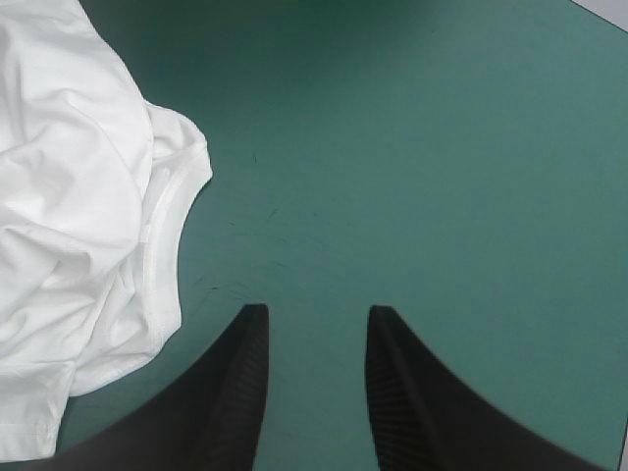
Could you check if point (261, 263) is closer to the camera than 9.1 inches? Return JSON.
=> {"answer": false}
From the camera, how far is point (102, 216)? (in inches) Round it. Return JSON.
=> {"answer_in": 14}
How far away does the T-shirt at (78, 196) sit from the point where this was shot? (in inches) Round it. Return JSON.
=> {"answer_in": 14}
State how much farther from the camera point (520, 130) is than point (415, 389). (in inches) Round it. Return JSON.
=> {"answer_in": 16}
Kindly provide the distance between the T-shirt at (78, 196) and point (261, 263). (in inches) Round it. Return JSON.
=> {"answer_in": 6}
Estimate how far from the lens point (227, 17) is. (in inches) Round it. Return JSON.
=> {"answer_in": 18}
